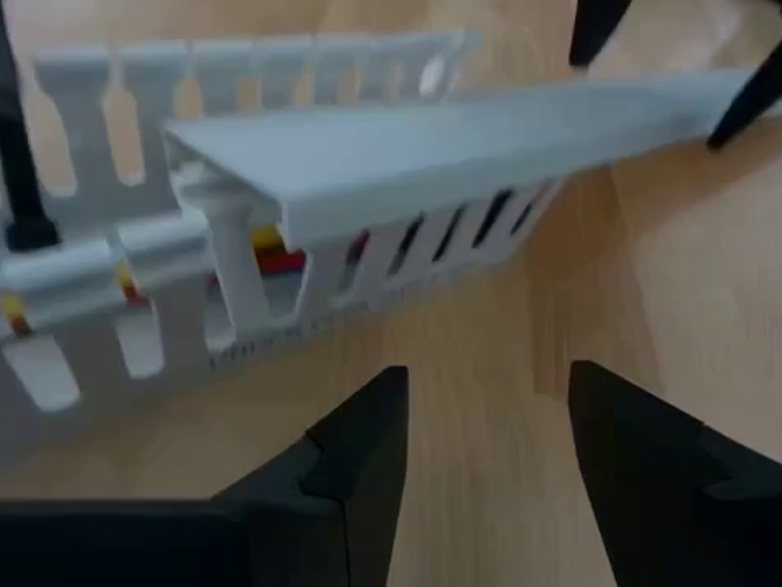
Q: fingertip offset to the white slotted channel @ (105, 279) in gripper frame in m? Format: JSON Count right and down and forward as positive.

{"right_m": -0.058, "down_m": -0.032, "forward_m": -0.024}

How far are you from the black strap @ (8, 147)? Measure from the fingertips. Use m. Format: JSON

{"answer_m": 0.096}

